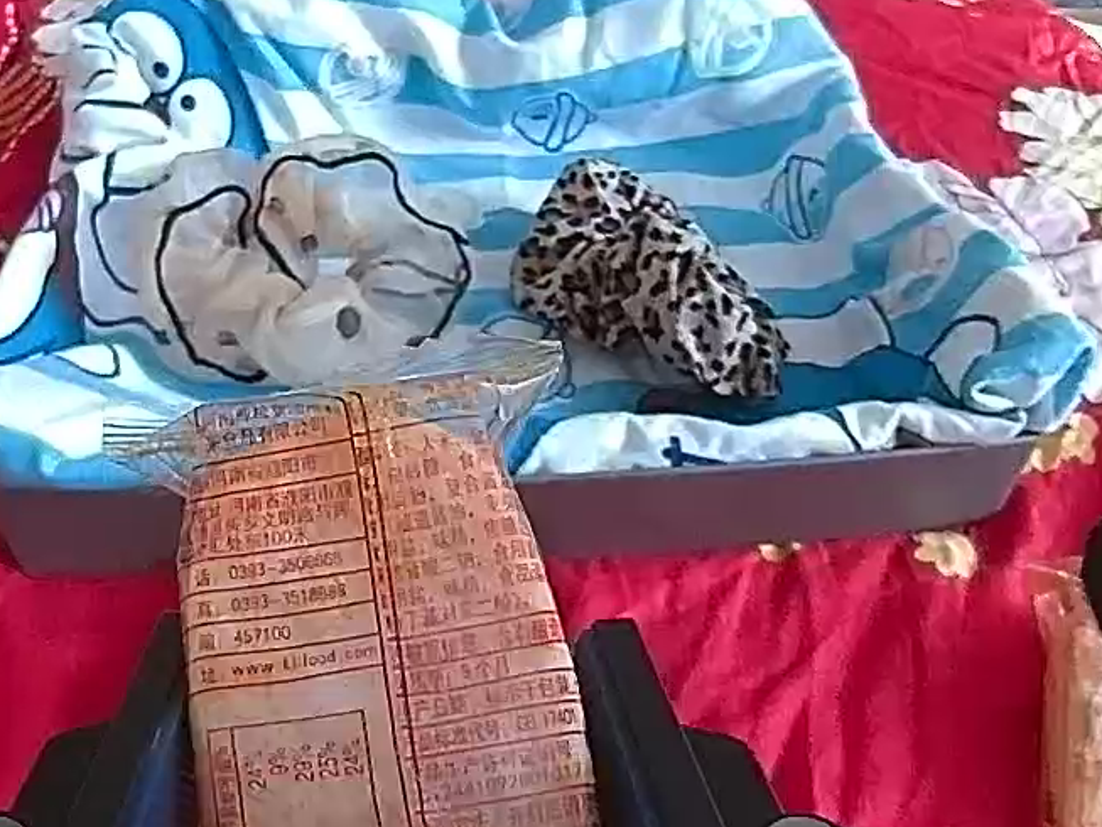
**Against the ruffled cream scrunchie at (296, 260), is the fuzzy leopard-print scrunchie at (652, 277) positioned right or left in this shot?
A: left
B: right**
B

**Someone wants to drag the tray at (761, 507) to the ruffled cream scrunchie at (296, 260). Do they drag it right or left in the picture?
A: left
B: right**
A

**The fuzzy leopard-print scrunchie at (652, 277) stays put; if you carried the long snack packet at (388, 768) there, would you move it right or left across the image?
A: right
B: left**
A

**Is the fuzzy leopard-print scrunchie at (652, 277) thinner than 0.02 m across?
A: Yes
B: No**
B

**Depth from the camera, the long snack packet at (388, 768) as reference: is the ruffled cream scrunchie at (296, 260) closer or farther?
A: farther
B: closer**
A

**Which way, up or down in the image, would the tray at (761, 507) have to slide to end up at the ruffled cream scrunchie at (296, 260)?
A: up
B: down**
A

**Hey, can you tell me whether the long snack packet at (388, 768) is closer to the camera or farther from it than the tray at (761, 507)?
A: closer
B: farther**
A

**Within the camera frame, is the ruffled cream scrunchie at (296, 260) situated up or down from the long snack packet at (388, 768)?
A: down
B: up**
B

